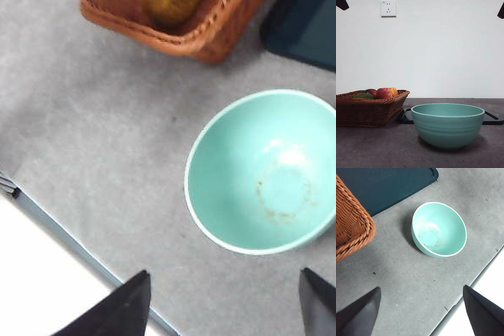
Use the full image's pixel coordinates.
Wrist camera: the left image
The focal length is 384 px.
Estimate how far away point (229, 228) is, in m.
0.277
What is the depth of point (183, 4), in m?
0.394
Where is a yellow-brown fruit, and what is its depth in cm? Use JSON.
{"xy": [172, 1], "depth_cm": 38.9}
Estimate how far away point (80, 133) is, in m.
0.430
